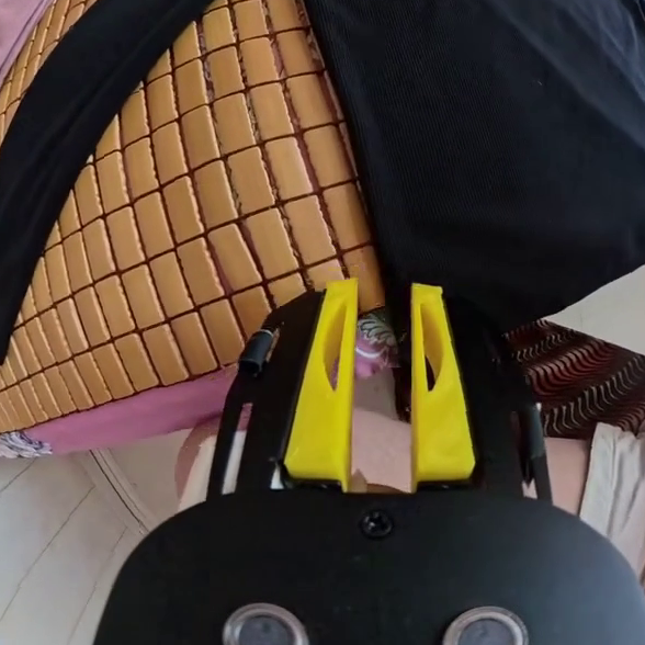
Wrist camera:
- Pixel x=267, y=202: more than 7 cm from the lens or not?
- Yes.
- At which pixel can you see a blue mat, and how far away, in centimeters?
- The camera can't see the blue mat from here.
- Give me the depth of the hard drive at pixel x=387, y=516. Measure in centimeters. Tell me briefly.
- I can't see the hard drive here.
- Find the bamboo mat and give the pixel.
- x=188, y=183
